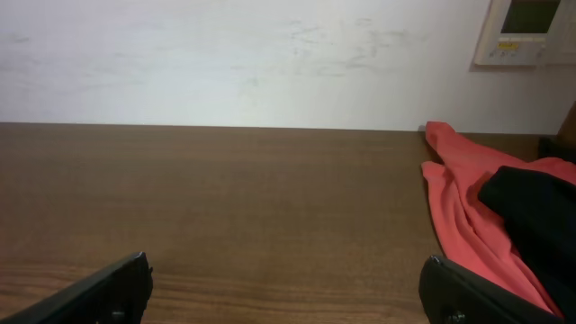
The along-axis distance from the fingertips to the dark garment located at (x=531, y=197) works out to 217 millimeters.
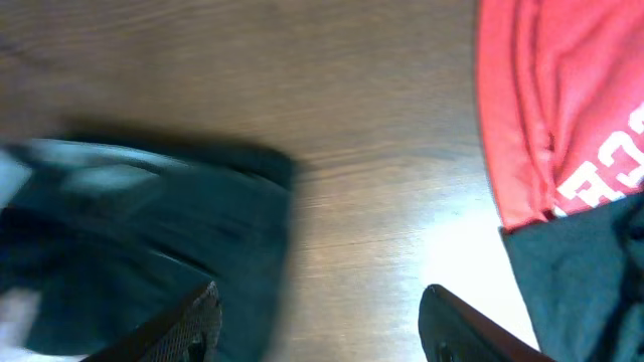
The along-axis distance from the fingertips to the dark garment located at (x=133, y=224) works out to 211 millimeters.
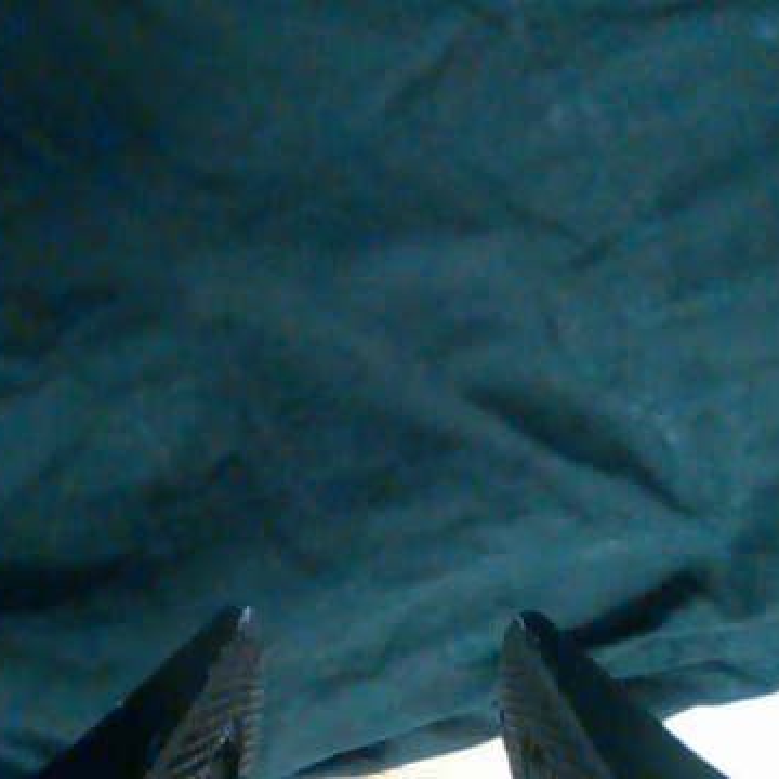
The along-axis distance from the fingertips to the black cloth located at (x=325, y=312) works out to 116 millimeters.
